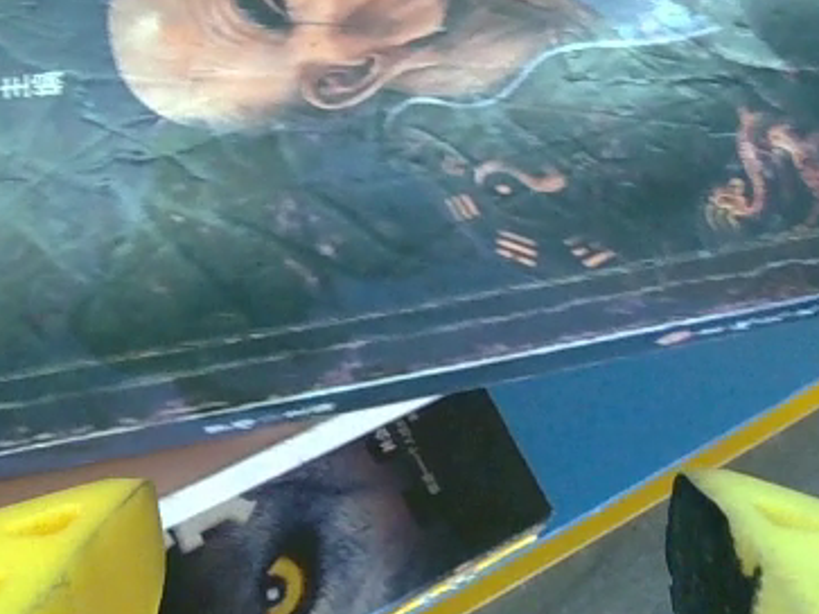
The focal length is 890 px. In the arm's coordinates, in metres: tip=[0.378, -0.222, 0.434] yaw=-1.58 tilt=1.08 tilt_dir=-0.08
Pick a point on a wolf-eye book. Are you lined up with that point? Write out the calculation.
Wolf-eye book: at (310, 572)
Going straight down, the gripper lands at: (405, 529)
Error right in the image ≈ -0.005 m
Error up in the image ≈ 0.047 m (measured in the arm's xy plane; from this camera angle, the point appears below the landing spot)
Image right, in the arm's axes = (cos(yaw), sin(yaw)) = (cos(-1.58), sin(-1.58)) = (-0.009, -1.000)
Image up, in the arm's axes = (-sin(yaw), cos(yaw)) = (1.000, -0.009)
Move = error right · image right + error up · image up = -0.005 · (-0.009, -1.000) + 0.047 · (1.000, -0.009) = (0.047, 0.005) m
New position = tip + move = (0.378, -0.222) + (0.047, 0.005) = (0.425, -0.217) m
Distance to move = √(0.047² + 0.005²) = 0.047 m
Lined up (within 0.02 m)? 0.047 ≥ 0.02, so no
